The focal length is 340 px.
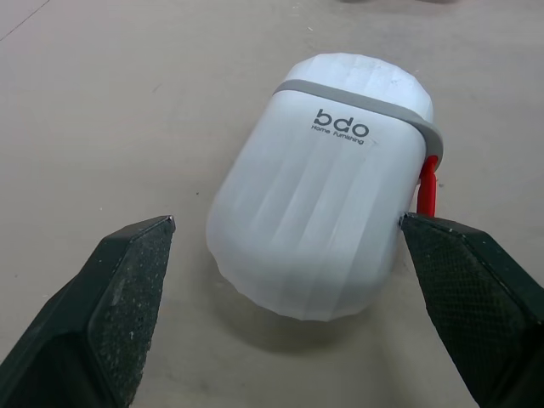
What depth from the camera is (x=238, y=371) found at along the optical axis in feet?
0.36

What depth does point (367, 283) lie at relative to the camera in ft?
0.32

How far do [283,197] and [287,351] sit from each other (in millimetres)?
53

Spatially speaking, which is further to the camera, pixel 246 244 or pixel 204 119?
pixel 204 119

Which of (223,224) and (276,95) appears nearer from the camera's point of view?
(223,224)

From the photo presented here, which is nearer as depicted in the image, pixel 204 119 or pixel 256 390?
pixel 256 390

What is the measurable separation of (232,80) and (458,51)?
0.13 m

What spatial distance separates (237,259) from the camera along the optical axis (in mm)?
100

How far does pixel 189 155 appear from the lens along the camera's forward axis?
0.16m

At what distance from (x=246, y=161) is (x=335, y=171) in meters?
0.03

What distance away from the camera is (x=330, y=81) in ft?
0.42

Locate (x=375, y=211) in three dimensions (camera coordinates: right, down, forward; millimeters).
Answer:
(32, 2, 104)

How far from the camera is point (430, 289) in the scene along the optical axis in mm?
89

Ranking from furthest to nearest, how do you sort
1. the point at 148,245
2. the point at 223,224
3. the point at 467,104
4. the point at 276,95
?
the point at 467,104 > the point at 276,95 > the point at 223,224 > the point at 148,245

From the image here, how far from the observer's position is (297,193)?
105 mm

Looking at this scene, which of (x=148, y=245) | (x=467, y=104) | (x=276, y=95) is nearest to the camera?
(x=148, y=245)

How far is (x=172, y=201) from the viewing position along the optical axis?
148 mm

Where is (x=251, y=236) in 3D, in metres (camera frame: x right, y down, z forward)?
(-0.007, 0.010, 0.100)

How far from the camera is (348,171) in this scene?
4.28 inches

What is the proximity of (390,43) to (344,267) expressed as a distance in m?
0.17

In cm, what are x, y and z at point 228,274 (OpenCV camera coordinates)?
(-1.4, 2.2, 10.4)

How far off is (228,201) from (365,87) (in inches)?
2.71

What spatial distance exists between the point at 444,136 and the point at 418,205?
0.197 feet
